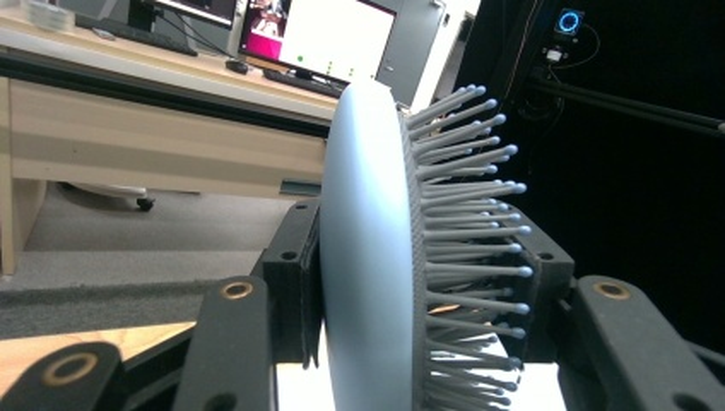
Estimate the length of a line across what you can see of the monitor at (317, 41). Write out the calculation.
True size ~ 63.1 cm
Edge pixels: (240, 41), (385, 41)
Size in pixels = 385 - 240 = 145 px
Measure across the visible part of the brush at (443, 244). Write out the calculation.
True size ~ 4.5 cm
Edge pixels: (320, 246), (517, 243)
Size in pixels = sqrt((517 - 320)**2 + (246 - 243)**2) = 197 px
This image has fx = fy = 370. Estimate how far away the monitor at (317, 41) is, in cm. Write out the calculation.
Depth = focal length * true size / size in pixels = 370 * 63.1 / 145 = 161.0 cm
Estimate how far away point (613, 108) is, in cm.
108.8
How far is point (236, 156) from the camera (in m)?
1.307
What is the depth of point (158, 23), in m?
1.450
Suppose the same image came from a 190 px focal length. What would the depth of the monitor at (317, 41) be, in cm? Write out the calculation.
Depth = focal length * true size / size in pixels = 190 * 63.1 / 145 = 82.7 cm
